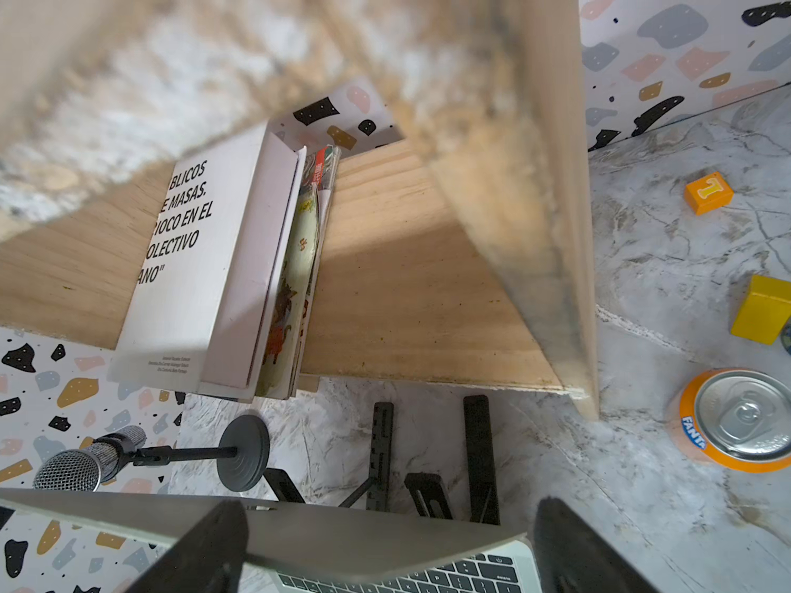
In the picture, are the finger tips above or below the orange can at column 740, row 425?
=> In the picture, the finger tips are below the orange can at column 740, row 425.
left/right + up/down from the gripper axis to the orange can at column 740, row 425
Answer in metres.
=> Move the gripper 0.224 metres to the right and 0.075 metres down.
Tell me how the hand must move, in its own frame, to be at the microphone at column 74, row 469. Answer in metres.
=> The hand-frame displacement from the fingertips to the microphone at column 74, row 469 is 0.310 metres to the left, 0.190 metres down and 0.179 metres forward.
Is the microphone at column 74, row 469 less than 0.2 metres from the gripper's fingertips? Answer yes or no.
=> no
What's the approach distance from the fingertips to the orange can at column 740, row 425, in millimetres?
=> 115 millimetres or so.
